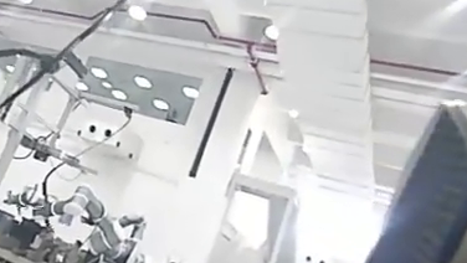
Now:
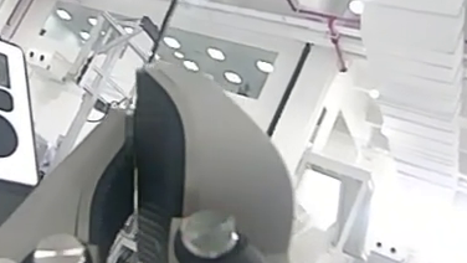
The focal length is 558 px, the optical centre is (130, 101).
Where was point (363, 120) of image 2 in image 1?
[285, 140]
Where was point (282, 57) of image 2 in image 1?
[206, 83]
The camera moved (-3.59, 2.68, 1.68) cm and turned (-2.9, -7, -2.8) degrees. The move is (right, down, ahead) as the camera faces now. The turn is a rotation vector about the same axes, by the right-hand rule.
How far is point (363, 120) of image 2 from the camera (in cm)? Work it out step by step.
Match in image 1: (285, 140)
Lens distortion: small
With the camera's turn undone = (285, 140) rotated by (2.9, 7, 2.8) degrees = (359, 122)
Disparity in x = 359 - 363 = -4 px, too small to triangulate
Estimated depth ≈ 718.5 cm
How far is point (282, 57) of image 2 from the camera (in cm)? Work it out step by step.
Match in image 1: (206, 83)
Lens distortion: small
With the camera's turn undone = (206, 83) rotated by (2.9, 7, 2.8) degrees = (279, 59)
Disparity in x = 279 - 282 = -3 px, too small to triangulate
Estimated depth ≈ 708.0 cm
